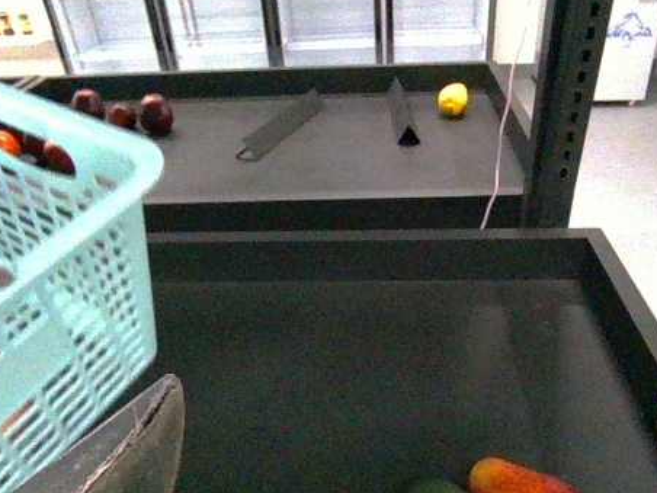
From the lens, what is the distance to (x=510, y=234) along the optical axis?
2.591 feet

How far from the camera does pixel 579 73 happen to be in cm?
67.9

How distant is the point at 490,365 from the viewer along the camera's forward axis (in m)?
0.671

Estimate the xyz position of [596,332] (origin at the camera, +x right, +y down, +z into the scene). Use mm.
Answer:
(340, 109, 705)

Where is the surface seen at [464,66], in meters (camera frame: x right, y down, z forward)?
(0.351, -0.464, 1.485)

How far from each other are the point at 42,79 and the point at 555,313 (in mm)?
1441

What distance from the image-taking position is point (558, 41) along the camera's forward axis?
2.253 feet

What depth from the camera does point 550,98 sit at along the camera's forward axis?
2.374 ft

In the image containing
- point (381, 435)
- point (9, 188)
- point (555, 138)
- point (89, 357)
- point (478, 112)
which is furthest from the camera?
point (478, 112)

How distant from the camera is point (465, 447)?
0.567m

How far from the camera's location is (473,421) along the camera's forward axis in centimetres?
59.9

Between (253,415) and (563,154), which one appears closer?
(253,415)

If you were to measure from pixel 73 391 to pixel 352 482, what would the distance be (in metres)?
0.273

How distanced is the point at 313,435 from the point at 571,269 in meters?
0.442

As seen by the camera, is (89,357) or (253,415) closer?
(89,357)

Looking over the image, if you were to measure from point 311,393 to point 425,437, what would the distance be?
5.48 inches

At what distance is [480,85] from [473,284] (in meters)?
0.863

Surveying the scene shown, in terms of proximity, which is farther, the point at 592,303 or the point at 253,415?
the point at 592,303

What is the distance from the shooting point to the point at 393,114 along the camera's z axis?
136.5cm

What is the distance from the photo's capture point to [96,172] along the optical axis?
0.384m

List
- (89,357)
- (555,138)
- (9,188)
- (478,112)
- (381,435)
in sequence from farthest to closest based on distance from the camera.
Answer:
(478,112) → (555,138) → (381,435) → (9,188) → (89,357)

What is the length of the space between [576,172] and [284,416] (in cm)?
49.0

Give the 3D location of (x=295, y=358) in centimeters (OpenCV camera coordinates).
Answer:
(-3.9, 13.6, 70.2)
